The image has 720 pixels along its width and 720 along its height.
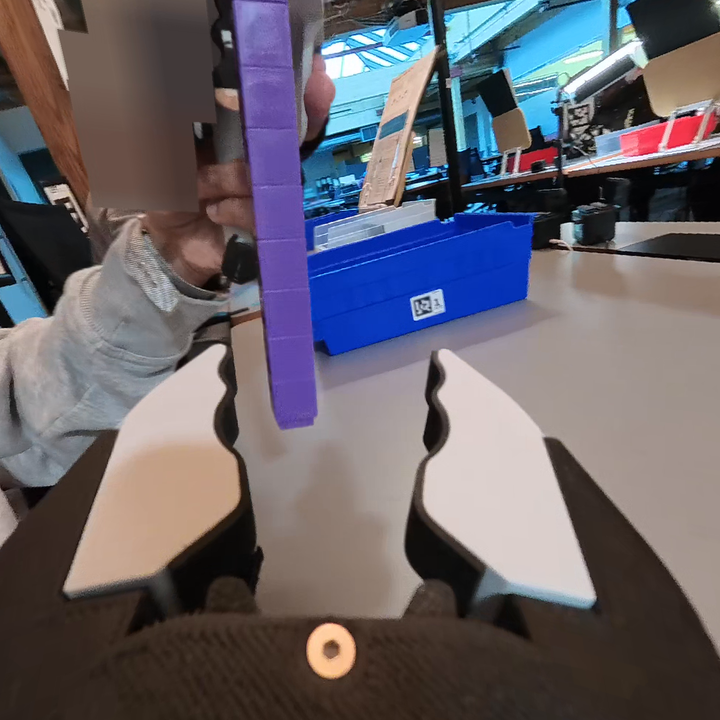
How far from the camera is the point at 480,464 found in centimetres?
8.5

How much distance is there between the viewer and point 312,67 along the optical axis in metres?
0.182

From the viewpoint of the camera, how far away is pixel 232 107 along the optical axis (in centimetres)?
21.9

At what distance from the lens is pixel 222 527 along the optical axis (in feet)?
0.221

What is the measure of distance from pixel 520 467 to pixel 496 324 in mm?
422

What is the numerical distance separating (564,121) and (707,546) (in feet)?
8.009

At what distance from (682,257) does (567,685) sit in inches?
26.05

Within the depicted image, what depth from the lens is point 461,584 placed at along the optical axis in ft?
0.224

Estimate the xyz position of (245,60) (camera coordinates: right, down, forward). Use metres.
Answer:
(-0.041, -0.106, 0.145)

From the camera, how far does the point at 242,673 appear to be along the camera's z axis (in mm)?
46

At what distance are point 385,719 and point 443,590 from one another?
20 millimetres

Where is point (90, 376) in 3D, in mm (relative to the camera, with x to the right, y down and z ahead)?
(-213, 14, 305)

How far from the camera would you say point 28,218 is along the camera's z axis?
0.968m

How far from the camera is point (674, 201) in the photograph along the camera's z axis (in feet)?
6.444

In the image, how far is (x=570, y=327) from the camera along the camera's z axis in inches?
16.98

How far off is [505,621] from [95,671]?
58 millimetres

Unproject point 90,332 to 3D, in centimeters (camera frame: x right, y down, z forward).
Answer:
(-20.1, -2.0, 28.8)

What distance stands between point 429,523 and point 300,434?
29.0cm
